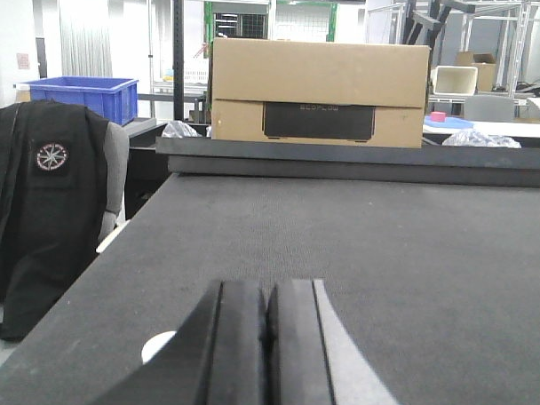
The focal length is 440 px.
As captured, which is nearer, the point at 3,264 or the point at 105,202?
the point at 3,264

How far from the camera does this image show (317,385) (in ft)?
0.248

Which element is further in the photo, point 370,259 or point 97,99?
point 97,99

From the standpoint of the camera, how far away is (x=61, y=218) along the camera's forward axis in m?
1.043

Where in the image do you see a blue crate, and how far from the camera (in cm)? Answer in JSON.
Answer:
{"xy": [82, 93], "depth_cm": 147.4}

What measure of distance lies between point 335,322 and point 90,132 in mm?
1143

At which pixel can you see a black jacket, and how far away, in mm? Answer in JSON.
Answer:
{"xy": [43, 212], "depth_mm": 1033}

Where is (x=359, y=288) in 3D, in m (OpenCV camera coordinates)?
(0.100, 0.096, 0.500)

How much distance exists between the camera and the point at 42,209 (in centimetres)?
103.4

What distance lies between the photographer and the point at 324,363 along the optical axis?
0.081 m

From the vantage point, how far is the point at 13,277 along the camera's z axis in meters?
1.010

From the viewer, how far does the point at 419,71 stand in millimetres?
945

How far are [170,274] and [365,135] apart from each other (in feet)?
1.999

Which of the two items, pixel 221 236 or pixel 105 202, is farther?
pixel 105 202

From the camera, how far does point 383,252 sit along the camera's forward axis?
0.597 metres

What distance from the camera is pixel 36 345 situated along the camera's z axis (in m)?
0.383

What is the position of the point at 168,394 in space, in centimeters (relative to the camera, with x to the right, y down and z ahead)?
(-1.6, 2.9, 6.8)

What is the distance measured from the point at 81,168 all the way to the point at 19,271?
27.3cm

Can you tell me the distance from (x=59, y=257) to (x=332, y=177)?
0.662 meters

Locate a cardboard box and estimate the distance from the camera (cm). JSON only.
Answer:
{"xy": [319, 87], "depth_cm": 94.3}
